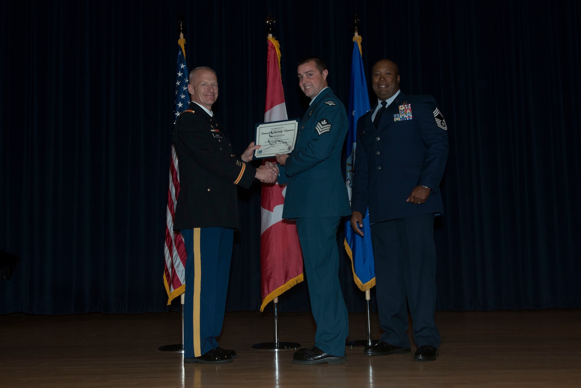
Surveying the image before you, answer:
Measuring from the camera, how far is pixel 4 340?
3.67 meters

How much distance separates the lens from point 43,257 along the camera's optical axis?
519 centimetres

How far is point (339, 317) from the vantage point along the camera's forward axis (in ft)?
8.32

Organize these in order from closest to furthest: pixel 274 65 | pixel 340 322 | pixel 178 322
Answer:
pixel 340 322 → pixel 274 65 → pixel 178 322

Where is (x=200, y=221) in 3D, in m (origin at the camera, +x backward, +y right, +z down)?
(-2.65, -0.50, 0.15)

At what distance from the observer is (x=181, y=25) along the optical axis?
12.7 feet

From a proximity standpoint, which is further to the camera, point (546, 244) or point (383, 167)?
point (546, 244)

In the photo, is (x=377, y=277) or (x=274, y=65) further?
(x=274, y=65)

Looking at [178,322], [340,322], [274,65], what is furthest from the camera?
[178,322]

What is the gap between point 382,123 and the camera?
2910 mm

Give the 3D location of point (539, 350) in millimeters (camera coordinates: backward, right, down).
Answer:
(-2805, 1454, 915)

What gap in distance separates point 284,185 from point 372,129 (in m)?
0.82

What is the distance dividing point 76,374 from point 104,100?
3.65 meters

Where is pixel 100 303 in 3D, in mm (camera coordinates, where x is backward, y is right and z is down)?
(-5113, -2028, 1168)

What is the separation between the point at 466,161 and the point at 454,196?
403 mm

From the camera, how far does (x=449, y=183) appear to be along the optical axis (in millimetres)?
5242

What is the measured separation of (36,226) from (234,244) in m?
2.17

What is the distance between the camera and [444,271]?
5141 mm

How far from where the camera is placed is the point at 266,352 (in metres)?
2.97

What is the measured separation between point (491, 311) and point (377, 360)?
293 cm

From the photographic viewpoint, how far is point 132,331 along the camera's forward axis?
4008 millimetres

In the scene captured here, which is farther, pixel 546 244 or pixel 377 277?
pixel 546 244

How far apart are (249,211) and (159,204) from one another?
0.99 meters
